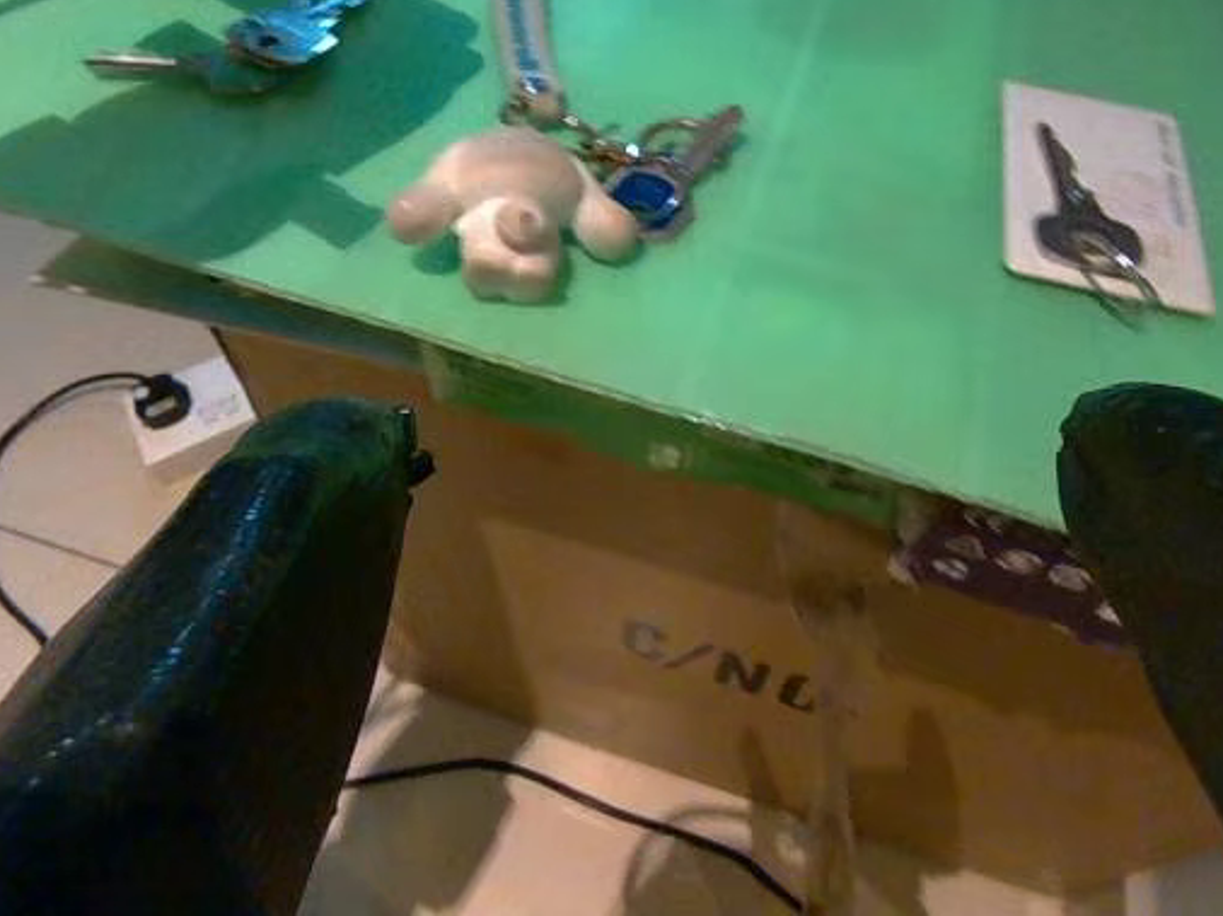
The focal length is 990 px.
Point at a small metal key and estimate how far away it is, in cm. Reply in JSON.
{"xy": [225, 76], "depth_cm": 26.2}
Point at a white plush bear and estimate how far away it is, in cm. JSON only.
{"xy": [499, 184], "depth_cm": 21.5}
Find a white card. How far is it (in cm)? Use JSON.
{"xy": [1122, 148], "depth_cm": 27.3}
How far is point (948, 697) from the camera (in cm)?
42.7
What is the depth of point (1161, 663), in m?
0.087
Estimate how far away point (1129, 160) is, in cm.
27.0
